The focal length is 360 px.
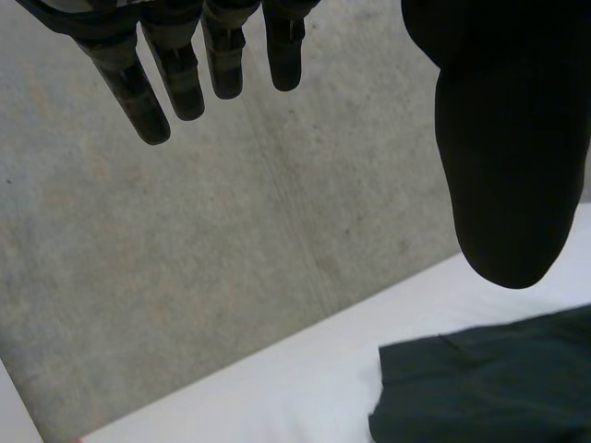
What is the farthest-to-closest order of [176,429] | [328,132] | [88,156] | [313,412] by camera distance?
[328,132], [88,156], [176,429], [313,412]

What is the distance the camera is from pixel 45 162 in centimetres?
63.0

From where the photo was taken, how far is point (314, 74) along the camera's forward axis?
0.748 metres

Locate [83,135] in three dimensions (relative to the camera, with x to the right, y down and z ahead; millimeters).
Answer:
(-381, -160, 643)

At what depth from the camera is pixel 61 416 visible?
2.122 ft

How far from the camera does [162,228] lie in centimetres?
68.1

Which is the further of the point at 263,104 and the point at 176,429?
the point at 263,104

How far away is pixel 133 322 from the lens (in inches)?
26.50

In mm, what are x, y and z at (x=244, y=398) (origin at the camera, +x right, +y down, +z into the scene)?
(-82, 275, 570)

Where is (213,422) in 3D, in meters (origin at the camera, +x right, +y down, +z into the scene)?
(-0.123, 0.294, 0.535)

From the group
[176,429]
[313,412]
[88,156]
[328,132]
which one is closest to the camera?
[313,412]

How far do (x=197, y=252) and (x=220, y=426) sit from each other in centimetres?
31.0

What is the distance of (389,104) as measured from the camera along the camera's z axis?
79.2 cm

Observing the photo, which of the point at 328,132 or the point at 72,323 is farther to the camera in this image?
the point at 328,132

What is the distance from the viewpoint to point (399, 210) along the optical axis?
0.803 m

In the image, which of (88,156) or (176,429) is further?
(88,156)

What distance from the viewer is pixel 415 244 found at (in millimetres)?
814

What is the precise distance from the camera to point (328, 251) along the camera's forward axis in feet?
2.506

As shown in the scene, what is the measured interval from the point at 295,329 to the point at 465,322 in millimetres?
338

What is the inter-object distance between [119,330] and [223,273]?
0.703 feet

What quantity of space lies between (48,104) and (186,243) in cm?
33.9

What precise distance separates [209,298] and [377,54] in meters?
0.623

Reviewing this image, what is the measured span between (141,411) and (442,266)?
2.210 ft
